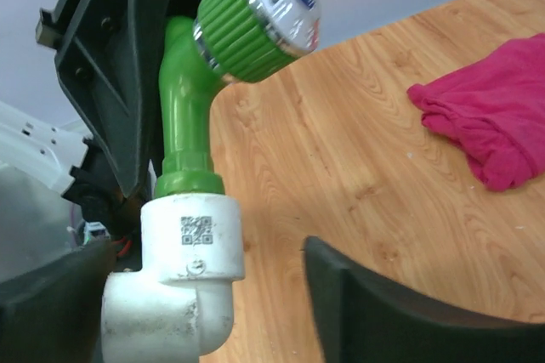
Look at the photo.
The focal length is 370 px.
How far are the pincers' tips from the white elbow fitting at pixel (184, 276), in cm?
~3.4 cm

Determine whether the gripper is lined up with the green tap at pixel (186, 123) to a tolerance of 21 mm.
No

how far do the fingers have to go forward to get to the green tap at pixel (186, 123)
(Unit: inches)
~1.3 in

